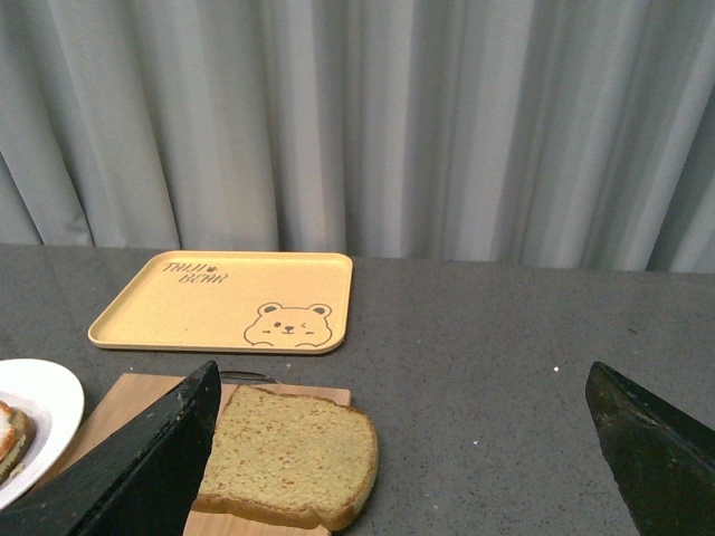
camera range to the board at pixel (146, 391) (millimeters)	448
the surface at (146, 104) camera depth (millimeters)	632
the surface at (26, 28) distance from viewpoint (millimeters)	594
